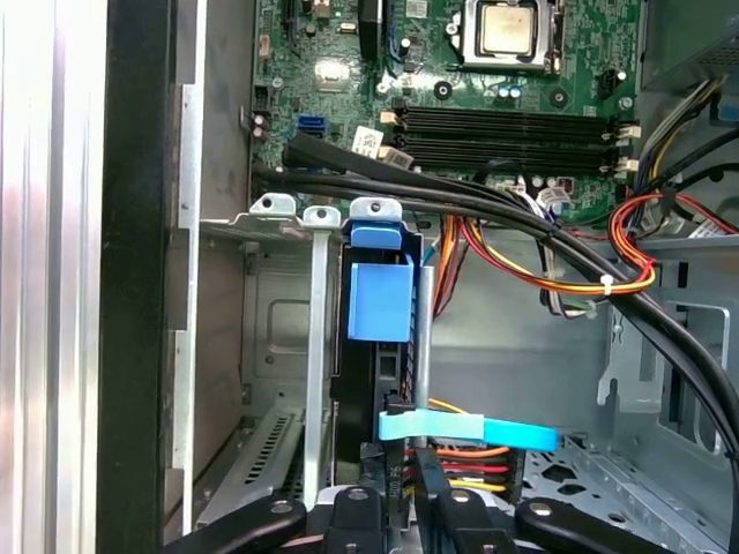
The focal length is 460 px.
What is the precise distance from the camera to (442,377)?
0.315 meters

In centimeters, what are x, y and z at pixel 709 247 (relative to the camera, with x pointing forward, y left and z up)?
(22.7, -17.1, 1.7)

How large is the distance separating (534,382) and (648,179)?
15.1 cm

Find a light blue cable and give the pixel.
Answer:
(468,428)

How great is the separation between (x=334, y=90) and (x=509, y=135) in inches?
4.50

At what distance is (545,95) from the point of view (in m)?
0.292

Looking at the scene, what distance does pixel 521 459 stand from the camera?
0.546 ft

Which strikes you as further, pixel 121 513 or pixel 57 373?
pixel 57 373

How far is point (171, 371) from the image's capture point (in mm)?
141

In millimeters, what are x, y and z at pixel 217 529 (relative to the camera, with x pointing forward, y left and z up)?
(96, 32, -52)

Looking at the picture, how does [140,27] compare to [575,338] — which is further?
[575,338]

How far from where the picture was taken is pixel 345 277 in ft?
0.522

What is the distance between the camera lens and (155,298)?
0.135 meters

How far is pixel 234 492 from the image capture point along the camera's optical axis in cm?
19.1

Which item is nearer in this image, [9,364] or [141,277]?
[141,277]

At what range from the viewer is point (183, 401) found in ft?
0.470

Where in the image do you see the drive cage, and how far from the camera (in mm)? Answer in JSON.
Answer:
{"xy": [278, 208], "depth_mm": 151}

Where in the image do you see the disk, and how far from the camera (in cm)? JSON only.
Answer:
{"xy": [363, 380], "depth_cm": 15.9}

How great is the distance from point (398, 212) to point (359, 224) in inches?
0.54

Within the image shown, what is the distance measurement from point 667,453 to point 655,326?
3.56 inches
